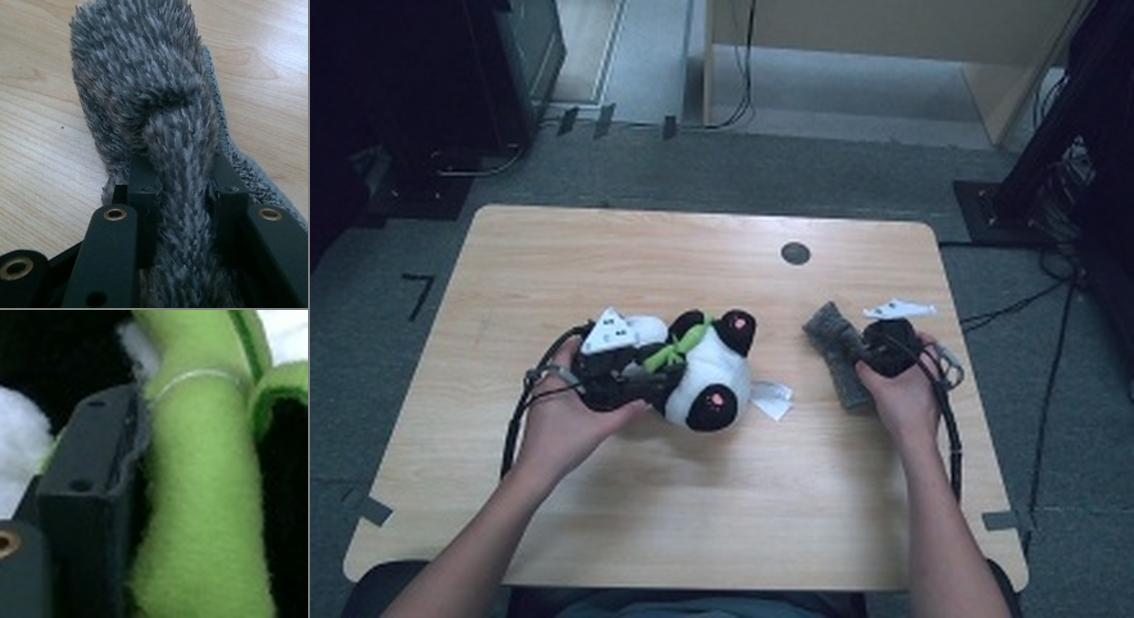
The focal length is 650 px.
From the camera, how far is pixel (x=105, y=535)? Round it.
~0.07 m.
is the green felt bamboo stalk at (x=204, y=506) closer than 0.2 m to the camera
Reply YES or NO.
YES.
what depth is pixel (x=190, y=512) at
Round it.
~0.09 m.
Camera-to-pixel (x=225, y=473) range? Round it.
~0.09 m.
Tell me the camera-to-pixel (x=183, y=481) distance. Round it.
~0.09 m.
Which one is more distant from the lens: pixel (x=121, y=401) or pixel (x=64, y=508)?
Pixel (x=121, y=401).
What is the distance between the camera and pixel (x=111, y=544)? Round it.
~0.07 m.
